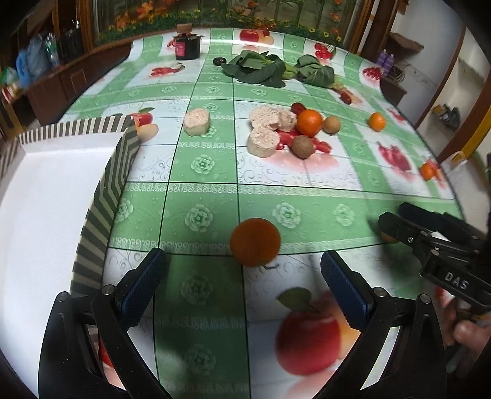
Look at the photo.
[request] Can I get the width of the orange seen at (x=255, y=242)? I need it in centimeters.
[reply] Maybe 3.1cm.
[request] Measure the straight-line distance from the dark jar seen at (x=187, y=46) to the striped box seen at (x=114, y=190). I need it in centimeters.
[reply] It comes to 36.6cm.
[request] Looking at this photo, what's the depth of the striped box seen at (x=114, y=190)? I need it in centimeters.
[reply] That's 12.2cm.
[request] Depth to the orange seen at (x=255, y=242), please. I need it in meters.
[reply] I'd say 0.107m.
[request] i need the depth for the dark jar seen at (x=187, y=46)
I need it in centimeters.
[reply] Roughly 29.3cm.
